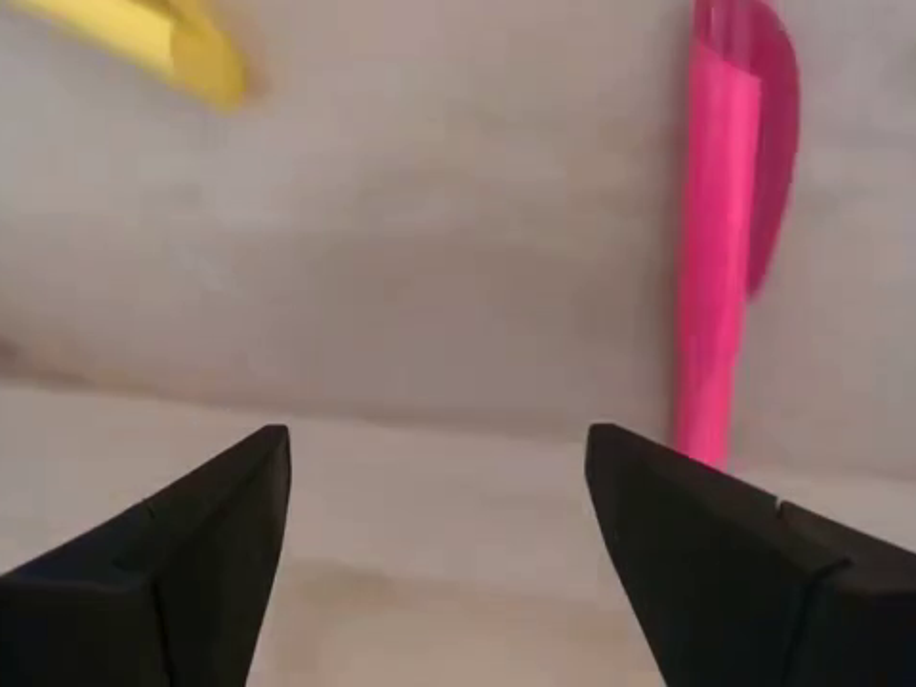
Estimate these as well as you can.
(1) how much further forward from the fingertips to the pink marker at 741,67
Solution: 20 mm
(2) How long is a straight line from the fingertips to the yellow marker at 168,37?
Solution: 99 mm
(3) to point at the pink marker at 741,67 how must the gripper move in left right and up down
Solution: right by 51 mm, then up by 65 mm
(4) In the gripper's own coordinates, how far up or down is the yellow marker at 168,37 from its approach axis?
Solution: up by 72 mm
